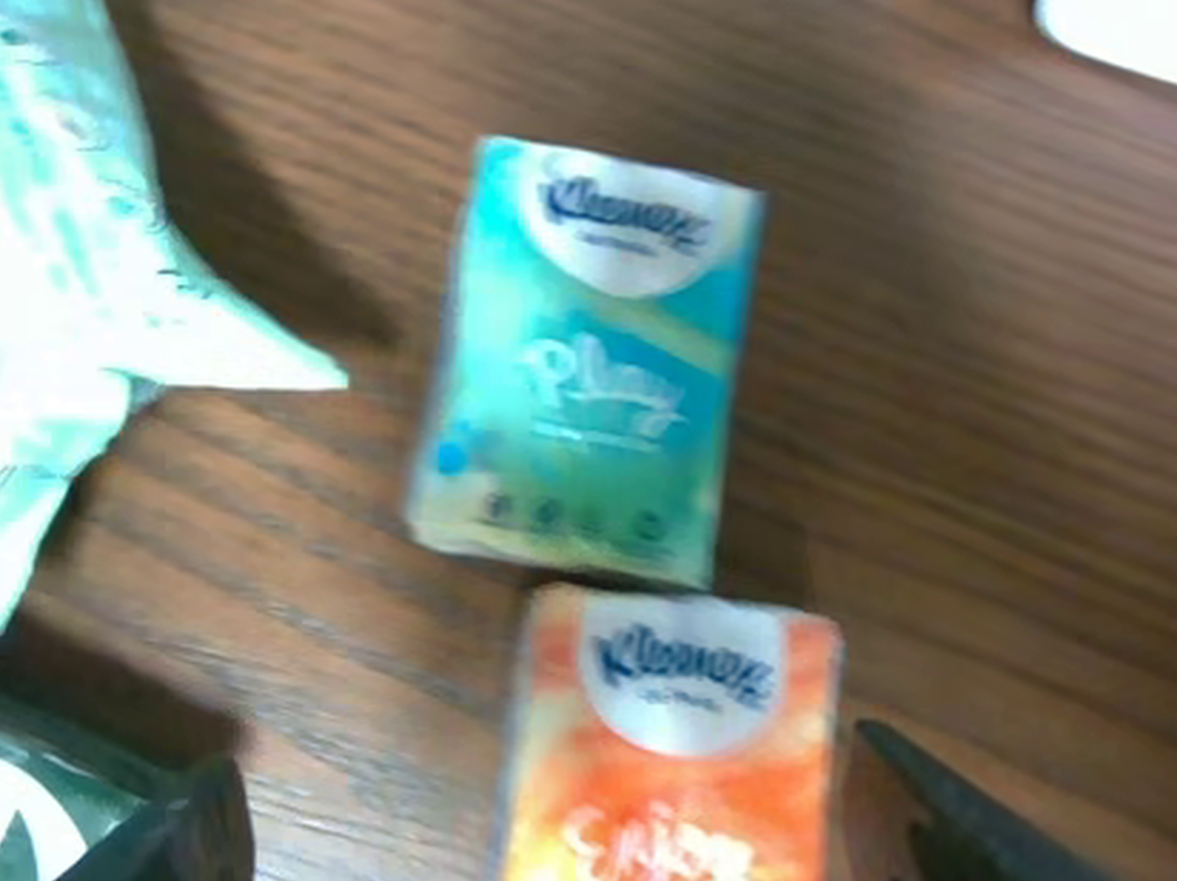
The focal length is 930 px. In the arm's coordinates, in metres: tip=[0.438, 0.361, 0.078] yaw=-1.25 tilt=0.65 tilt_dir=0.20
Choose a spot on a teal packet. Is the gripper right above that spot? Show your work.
Teal packet: pixel (571, 460)
Going straight down, the gripper lands at: (484, 760)
Error right in the image ≈ 0.012 m
Error up in the image ≈ 0.050 m
Image right, in the arm's axes = (cos(yaw), sin(yaw)) = (cos(-1.25), sin(-1.25)) = (0.315, -0.949)
Image up, in the arm's axes = (-sin(yaw), cos(yaw)) = (0.949, 0.315)
Move = error right × image right + error up × image up = 0.012 × (0.315, -0.949) + 0.050 × (0.949, 0.315) = (0.051, 0.004) m
Target = tip + move = (0.438, 0.361) + (0.051, 0.004) = (0.489, 0.365) m
Distance to move = √(0.051² + 0.004²) = 0.051 m
Lined up (within 0.02 m)? 0.051 ≥ 0.02, so no
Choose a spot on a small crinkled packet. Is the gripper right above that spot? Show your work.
Small crinkled packet: pixel (673, 742)
Going straight down, the gripper lands at: (484, 760)
Error right in the image ≈ 0.028 m
Error up in the image ≈ 0.004 m
Image right, in the arm's axes = (cos(yaw), sin(yaw)) = (cos(-1.25), sin(-1.25)) = (0.315, -0.949)
Image up, in the arm's axes = (-sin(yaw), cos(yaw)) = (0.949, 0.315)
Move = error right × image right + error up × image up = 0.028 × (0.315, -0.949) + 0.004 × (0.949, 0.315) = (0.013, -0.025) m
Target = tip + move = (0.438, 0.361) + (0.013, -0.025) = (0.451, 0.336) m
Distance to move = √(0.013² + (-0.025)²) = 0.028 m
Lined up (within 0.02 m)? 0.028 ≥ 0.02, so no
